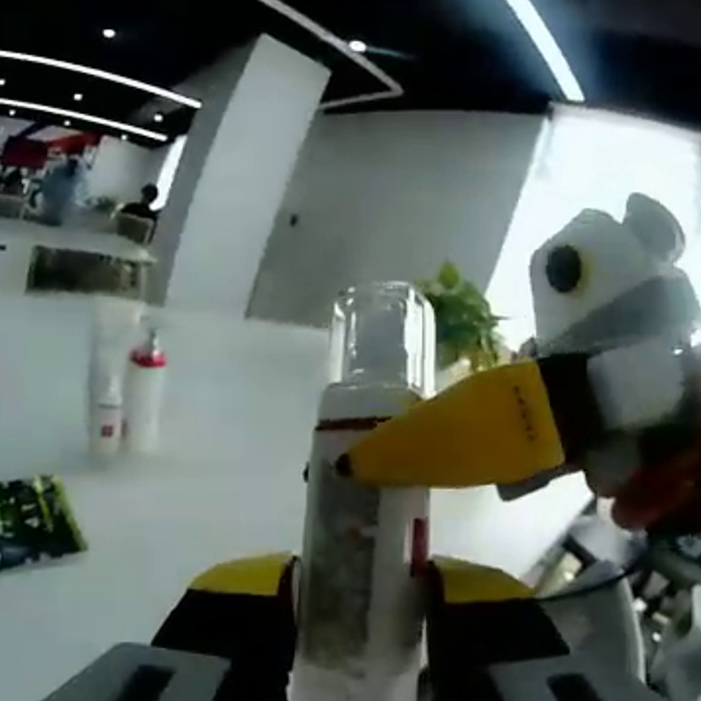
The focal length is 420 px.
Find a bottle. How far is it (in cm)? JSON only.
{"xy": [366, 535], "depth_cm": 9.2}
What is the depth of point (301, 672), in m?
0.086
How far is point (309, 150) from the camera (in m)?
3.517
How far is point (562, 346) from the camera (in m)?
0.173
